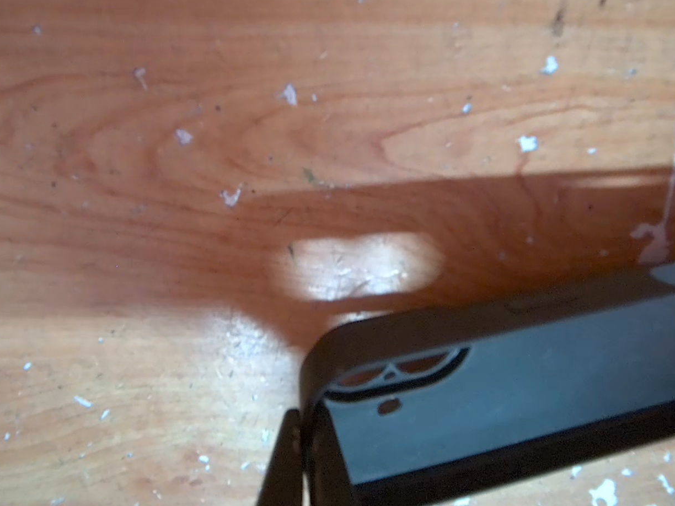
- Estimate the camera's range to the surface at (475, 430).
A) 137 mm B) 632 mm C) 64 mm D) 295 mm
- A)
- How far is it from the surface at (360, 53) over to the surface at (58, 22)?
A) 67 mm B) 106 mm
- A)
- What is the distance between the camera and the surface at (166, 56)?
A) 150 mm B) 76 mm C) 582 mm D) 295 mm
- B)
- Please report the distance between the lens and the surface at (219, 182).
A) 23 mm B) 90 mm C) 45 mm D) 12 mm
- B)
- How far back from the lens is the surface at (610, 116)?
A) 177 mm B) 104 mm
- B)
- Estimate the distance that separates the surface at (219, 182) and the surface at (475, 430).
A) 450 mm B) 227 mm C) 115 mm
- C)
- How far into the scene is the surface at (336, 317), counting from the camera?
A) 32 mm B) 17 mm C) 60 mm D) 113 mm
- D)
